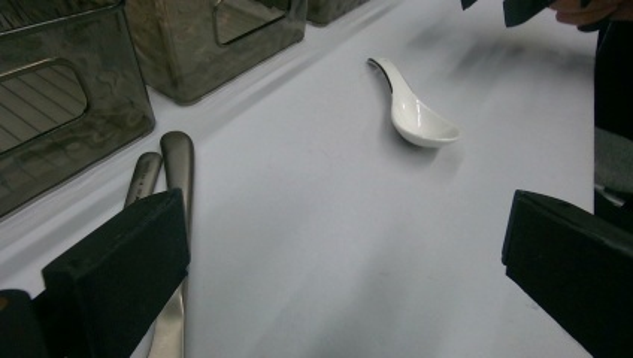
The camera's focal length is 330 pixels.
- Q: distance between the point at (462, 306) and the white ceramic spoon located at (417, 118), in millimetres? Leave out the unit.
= 140
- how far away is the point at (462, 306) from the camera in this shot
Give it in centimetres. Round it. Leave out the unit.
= 15
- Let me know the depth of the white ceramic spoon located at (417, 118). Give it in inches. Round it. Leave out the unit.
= 10
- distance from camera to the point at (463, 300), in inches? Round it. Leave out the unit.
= 6
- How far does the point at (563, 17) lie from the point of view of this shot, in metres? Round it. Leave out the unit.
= 0.31
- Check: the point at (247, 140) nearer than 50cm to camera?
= Yes.
